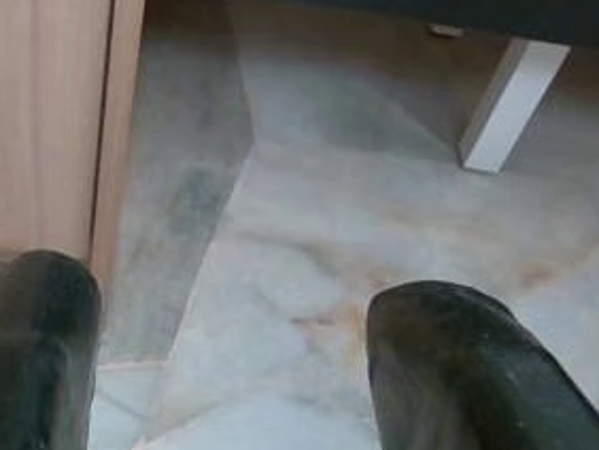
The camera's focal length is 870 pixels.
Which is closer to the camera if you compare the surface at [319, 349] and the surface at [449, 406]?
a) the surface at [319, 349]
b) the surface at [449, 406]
b)
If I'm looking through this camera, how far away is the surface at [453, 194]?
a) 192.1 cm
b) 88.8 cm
b)
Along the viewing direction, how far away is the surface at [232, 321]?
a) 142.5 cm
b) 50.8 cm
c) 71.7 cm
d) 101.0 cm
c)
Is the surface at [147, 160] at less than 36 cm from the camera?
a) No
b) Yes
a)
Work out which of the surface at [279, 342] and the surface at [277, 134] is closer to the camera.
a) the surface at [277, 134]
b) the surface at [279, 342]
b)
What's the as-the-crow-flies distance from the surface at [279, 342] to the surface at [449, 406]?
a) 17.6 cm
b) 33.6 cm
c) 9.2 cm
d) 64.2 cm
d)
